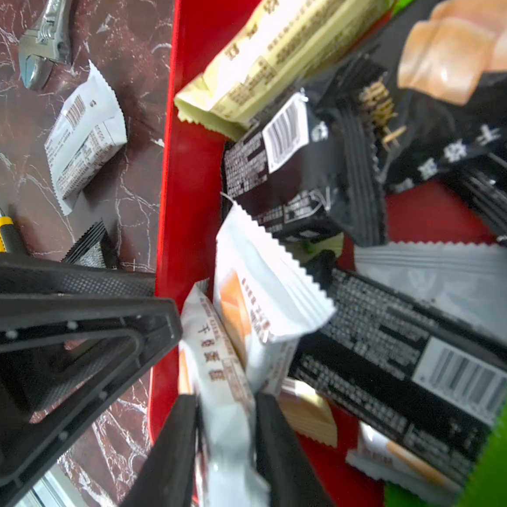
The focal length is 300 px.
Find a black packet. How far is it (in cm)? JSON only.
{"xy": [395, 360], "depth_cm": 9.5}
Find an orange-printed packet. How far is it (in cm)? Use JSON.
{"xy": [273, 305], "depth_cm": 8.8}
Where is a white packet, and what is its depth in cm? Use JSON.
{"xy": [87, 138], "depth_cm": 19.6}
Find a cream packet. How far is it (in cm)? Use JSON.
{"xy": [308, 20], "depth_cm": 8.5}
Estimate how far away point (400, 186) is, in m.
0.093
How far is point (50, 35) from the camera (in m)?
0.219
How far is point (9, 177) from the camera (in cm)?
29.4
